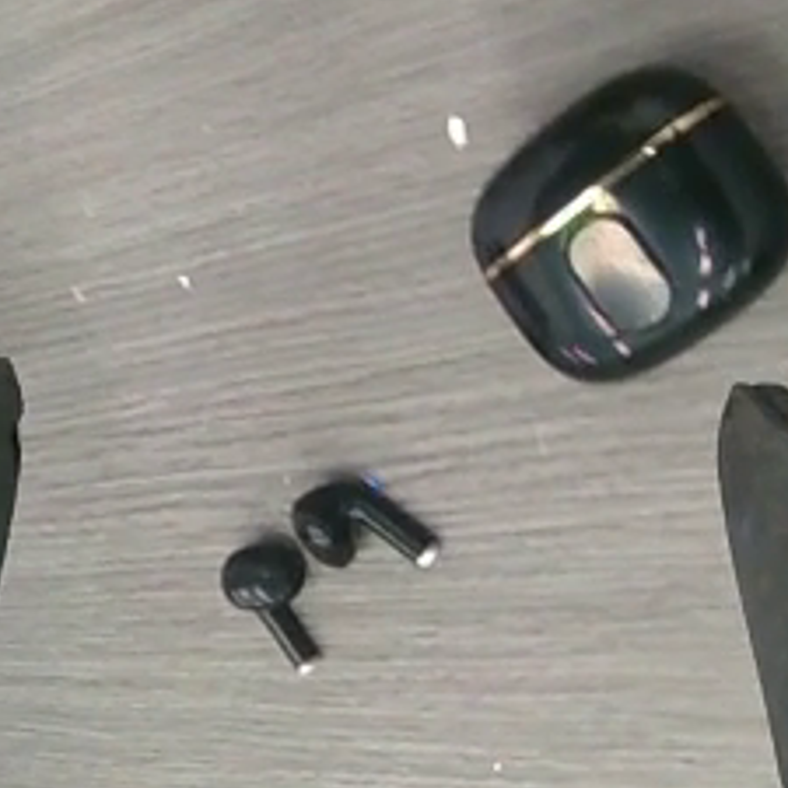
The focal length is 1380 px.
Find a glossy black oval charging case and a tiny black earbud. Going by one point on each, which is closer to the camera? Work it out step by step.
Glossy black oval charging case: pixel (639, 222), depth ≈ 21.8 cm
Tiny black earbud: pixel (341, 506), depth ≈ 28.5 cm
Compare the depths: 21.8 < 28.5
Answer: glossy black oval charging case
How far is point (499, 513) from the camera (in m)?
0.274
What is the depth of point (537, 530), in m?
0.269
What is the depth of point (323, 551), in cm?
28.7
